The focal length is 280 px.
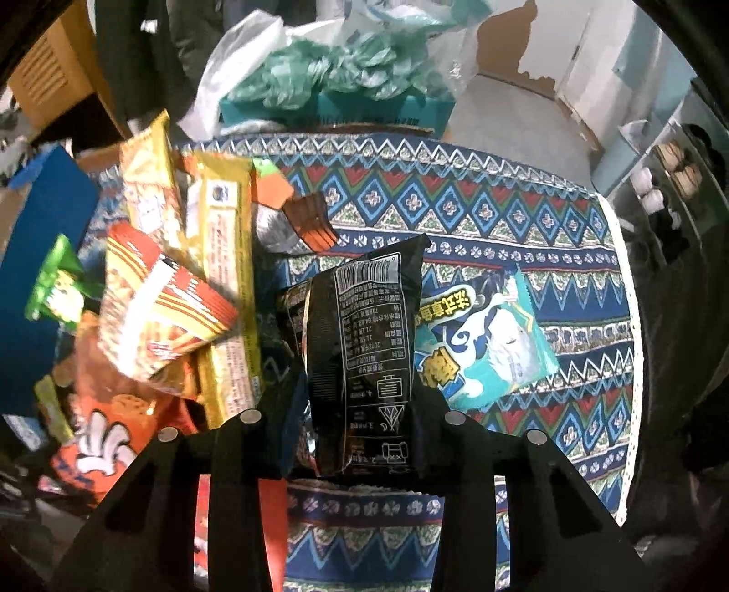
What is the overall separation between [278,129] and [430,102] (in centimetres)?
22.4

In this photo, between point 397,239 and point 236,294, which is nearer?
point 236,294

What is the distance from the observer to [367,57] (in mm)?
255

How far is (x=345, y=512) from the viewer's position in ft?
0.491

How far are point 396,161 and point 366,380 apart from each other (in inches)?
8.43

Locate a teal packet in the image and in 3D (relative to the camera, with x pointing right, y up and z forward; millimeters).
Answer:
(492,342), at (101, -34, 183)

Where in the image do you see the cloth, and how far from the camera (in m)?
[456, 201], 0.240 m

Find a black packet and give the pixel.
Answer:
(365, 346)

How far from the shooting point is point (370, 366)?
97 mm

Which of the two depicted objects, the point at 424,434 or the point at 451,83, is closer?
the point at 424,434

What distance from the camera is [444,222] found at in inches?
9.30

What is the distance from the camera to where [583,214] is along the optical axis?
0.219 metres

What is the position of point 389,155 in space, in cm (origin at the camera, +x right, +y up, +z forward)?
(3.5, 13.1, 24.0)

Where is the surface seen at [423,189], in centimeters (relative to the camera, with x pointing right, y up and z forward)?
(6.5, 9.6, 24.1)

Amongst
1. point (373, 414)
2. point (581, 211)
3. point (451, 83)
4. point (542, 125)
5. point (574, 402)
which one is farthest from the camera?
point (542, 125)

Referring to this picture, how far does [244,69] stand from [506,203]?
0.400 meters

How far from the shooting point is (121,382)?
0.393 ft

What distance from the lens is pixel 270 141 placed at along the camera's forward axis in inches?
9.55

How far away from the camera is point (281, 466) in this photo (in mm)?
60

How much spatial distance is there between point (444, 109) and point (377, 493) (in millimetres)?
465
